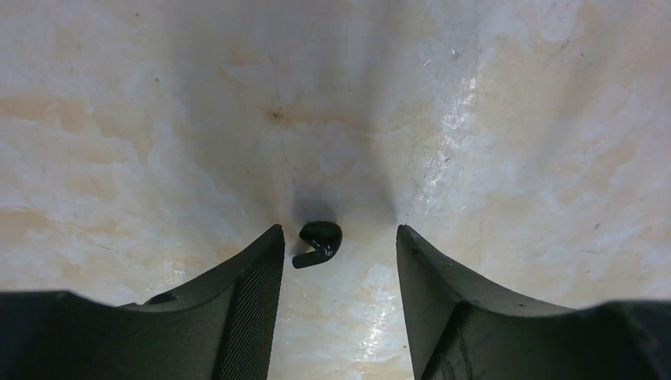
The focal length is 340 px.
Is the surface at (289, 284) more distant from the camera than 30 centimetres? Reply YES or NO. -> NO
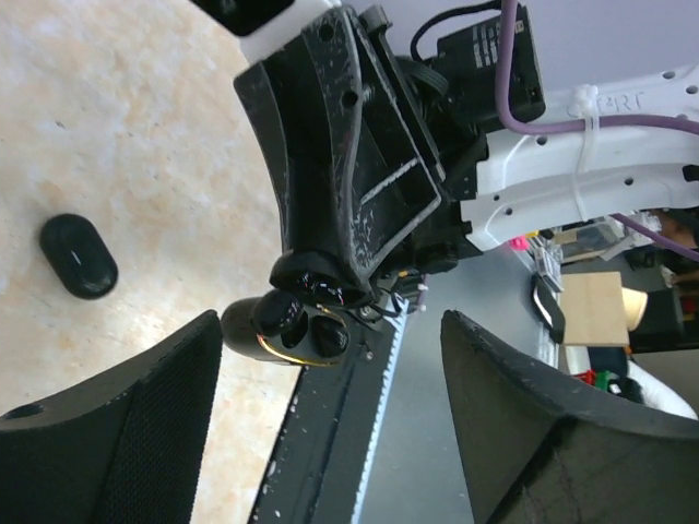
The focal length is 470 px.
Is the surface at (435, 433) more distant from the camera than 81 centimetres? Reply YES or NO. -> NO
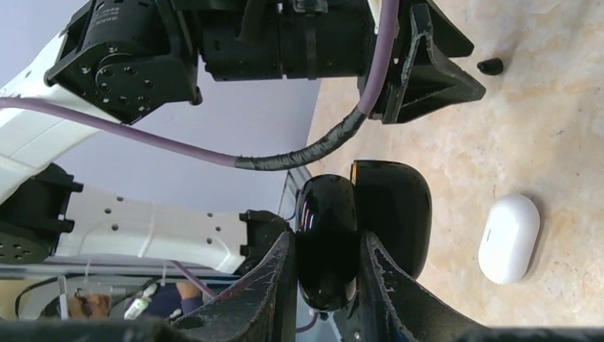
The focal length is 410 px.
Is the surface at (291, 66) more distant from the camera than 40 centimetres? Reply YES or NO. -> NO
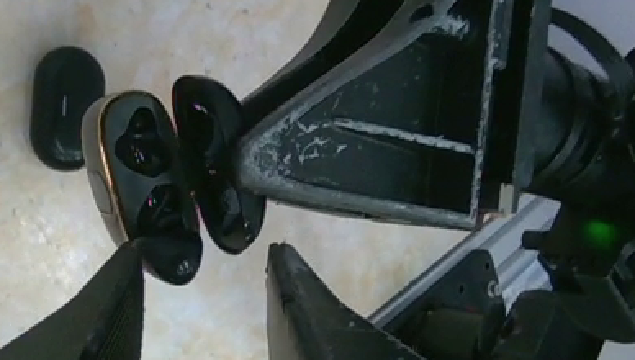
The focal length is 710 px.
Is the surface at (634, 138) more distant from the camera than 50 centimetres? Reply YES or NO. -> NO
